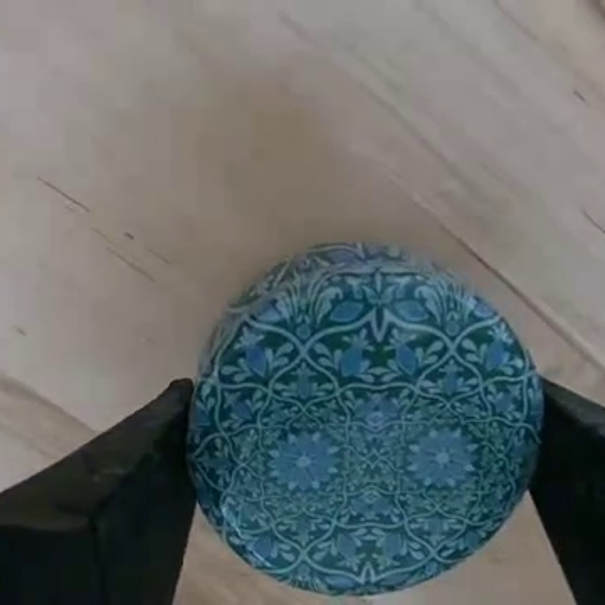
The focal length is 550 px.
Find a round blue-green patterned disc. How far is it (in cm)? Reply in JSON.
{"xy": [365, 420], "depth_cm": 9.1}
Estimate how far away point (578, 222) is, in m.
0.121
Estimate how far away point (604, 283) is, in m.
0.126
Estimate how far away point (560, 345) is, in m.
0.130
